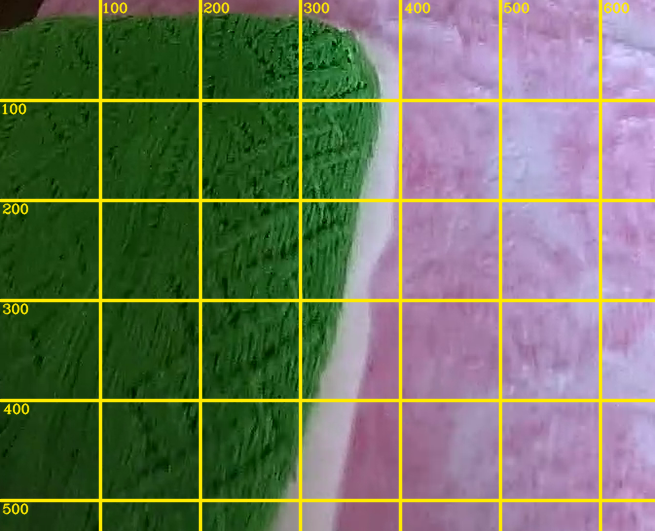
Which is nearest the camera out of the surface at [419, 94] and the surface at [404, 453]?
the surface at [404, 453]
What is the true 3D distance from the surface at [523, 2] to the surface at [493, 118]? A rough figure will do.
roughly 9 cm
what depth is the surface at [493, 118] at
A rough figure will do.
roughly 34 cm
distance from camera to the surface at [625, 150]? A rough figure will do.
roughly 33 cm
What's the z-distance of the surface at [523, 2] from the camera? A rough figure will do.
roughly 37 cm
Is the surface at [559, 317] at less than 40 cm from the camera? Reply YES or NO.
YES
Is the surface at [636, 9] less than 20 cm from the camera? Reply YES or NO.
NO
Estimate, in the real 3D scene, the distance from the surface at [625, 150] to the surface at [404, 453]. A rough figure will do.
roughly 18 cm
